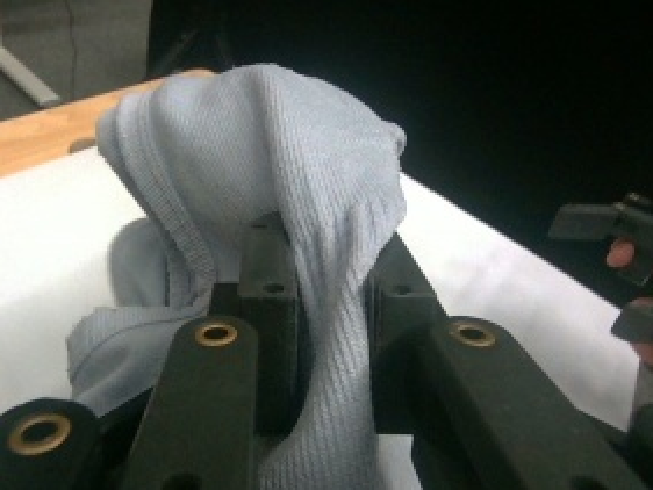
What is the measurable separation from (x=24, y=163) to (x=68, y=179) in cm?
6.2

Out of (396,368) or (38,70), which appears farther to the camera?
(38,70)

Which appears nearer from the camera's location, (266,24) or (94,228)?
(94,228)

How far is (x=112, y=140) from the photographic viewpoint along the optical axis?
0.129 metres

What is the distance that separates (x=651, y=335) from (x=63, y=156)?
0.450m

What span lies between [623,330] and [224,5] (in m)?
1.344

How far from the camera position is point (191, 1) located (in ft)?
4.517

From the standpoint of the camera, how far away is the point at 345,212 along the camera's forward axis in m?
0.097

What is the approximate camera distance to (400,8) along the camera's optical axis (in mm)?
1006

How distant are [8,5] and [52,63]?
1.549ft

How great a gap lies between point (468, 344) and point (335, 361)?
0.069 feet

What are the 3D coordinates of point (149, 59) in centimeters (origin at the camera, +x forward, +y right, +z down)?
(155.0, -56.5, -59.4)

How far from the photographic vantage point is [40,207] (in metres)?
0.375

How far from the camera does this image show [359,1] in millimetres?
1054

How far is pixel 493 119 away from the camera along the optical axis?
96.4 cm

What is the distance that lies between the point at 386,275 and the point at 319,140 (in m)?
0.035

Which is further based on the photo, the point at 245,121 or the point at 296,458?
the point at 245,121

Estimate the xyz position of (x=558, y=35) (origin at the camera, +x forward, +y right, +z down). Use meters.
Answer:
(0.854, 0.370, -0.337)

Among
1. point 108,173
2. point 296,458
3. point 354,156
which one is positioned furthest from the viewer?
point 108,173

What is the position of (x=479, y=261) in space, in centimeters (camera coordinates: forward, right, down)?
(52.4, 15.0, 1.6)

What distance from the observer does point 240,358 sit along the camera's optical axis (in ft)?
0.220

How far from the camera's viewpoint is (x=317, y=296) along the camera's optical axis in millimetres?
93

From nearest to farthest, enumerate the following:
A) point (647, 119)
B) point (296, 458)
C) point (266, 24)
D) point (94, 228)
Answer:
point (296, 458), point (94, 228), point (647, 119), point (266, 24)
